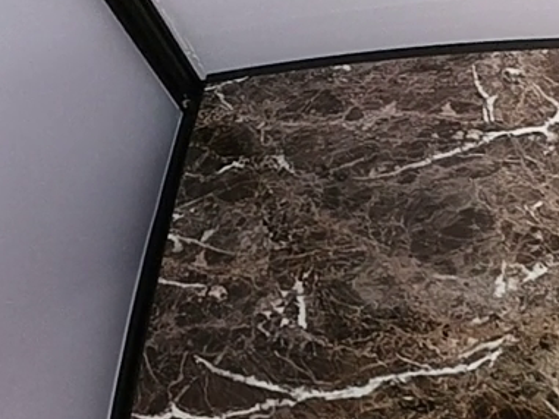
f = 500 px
1. the spot at (179, 2) further than 89 cm from cam
Write 1 for yes and 0 for no.
0
2. distance from camera to the spot at (465, 30) in centimeters? No need to be exact. Tell me briefly.
About 47 cm.
3. What's the straight distance from the spot at (499, 387) over to the spot at (537, 282) in centimeters? No need to be exact. Tell me briefly.
Best guess: 8 cm.
4. From the viewpoint of this shot, is the spot at (492, 59) under 20 cm away? Write 1 for yes and 0 for no.
0
5. The spot at (341, 126) is how far from the camera in centimeters? No need to be exact. Tell me briefly.
It's roughly 45 cm from the lens.
6. Which is more close to camera, the spot at (537, 282) or the spot at (260, 37)? Tell me briefly.
The closer one is the spot at (537, 282).
